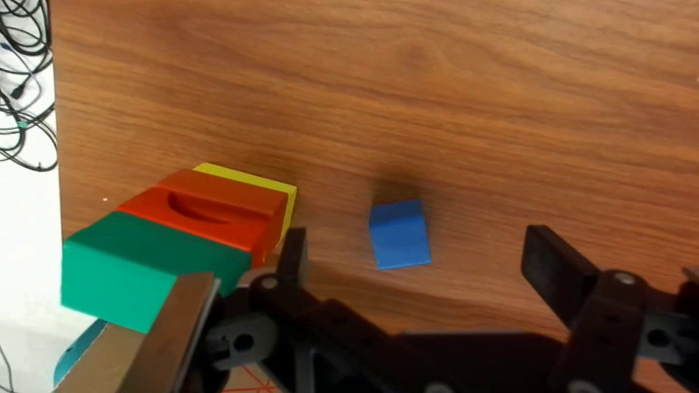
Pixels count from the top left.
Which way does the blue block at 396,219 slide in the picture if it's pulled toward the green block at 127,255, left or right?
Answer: left
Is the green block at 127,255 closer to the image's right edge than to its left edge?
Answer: no
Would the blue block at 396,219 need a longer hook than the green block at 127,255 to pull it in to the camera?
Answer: yes
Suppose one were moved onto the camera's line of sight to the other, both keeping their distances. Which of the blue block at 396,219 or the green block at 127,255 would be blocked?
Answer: the blue block
